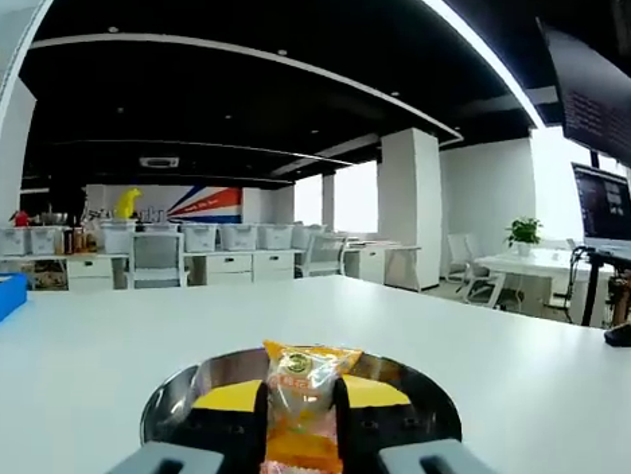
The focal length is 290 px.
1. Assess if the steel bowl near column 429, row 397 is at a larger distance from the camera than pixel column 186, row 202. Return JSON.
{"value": false}
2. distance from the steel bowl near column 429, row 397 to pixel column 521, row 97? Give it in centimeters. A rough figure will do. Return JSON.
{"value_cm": 374}
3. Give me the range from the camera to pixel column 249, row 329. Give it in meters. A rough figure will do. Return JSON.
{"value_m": 0.53}
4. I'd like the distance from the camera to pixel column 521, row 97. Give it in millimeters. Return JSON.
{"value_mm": 2413}
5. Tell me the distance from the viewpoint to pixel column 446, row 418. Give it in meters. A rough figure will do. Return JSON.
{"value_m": 0.13}
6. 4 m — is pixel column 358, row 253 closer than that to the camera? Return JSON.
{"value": true}
